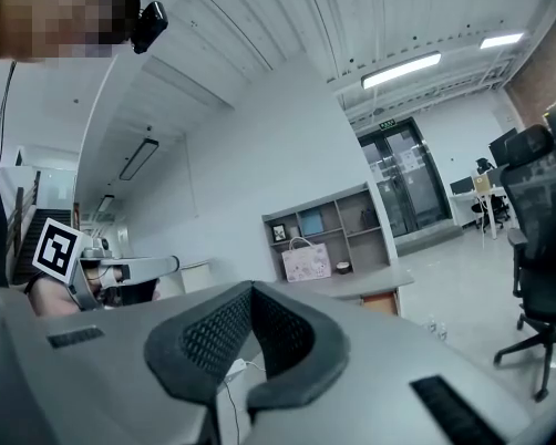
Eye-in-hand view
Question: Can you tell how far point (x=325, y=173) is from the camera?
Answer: 1.31 m

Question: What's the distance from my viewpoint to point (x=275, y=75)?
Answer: 1.41 m

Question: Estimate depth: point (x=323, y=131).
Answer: 1.28 m

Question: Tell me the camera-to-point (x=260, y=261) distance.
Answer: 1.62 m

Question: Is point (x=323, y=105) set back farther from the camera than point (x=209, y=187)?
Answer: no

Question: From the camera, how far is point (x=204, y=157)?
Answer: 1.90 m

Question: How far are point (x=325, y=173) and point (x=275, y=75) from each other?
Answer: 1.26 m

